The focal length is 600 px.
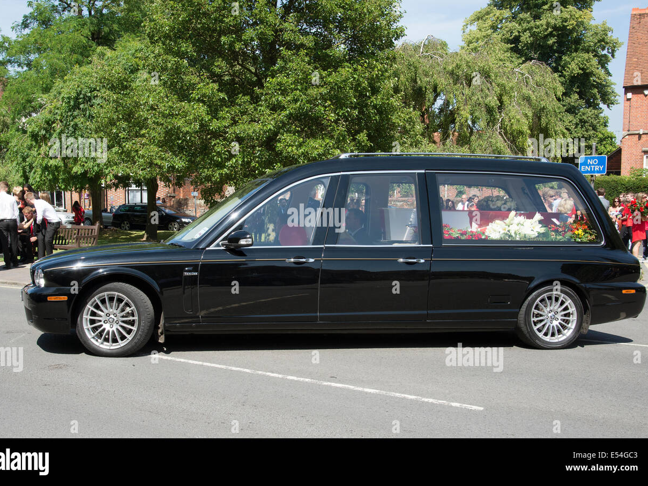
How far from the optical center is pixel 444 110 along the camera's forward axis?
2544cm

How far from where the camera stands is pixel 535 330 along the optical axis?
6.71m

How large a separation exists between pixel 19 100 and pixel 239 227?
78.2ft

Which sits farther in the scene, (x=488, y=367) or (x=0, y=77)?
(x=0, y=77)

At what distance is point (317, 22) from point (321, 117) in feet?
9.81

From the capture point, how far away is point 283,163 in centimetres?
1472

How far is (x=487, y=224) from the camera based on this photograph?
266 inches

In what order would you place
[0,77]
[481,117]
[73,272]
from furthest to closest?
[0,77], [481,117], [73,272]

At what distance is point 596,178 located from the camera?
36.0 m

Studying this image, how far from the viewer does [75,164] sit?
23874mm

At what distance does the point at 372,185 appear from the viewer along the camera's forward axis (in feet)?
21.5

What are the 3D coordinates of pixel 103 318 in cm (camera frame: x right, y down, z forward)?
(-223, 76, 607)

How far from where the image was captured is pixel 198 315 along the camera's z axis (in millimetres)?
6066

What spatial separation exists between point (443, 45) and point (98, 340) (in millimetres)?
23122

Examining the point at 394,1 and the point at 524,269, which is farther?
the point at 394,1

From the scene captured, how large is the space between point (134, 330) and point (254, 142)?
8.73 m

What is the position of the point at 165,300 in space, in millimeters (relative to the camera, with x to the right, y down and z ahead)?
(-1587, 576, 6027)

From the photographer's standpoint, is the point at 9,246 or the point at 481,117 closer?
the point at 9,246

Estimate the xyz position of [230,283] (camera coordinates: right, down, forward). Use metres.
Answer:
(-0.94, 0.41, 6.05)

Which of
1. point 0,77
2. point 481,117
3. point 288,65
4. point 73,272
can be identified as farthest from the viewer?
point 0,77

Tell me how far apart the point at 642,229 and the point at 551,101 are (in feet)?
41.5

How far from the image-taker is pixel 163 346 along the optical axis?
21.8 feet

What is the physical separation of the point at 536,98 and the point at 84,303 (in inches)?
959
